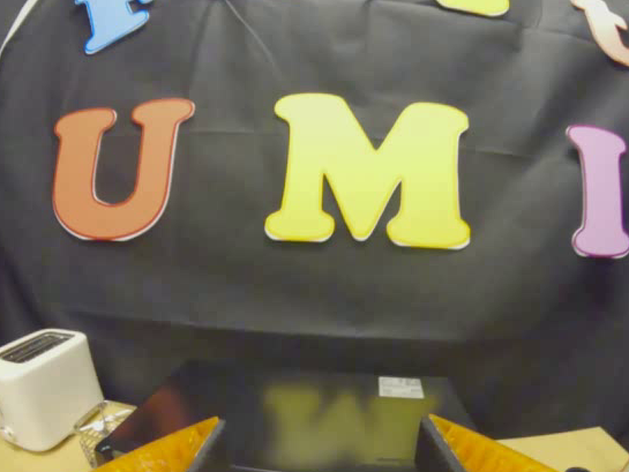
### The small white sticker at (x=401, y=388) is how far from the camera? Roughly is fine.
372 mm

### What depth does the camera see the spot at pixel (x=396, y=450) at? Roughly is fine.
248 mm

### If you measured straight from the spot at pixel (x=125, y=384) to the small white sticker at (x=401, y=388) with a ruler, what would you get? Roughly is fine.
553 mm

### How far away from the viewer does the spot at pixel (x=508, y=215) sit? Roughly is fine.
606 mm

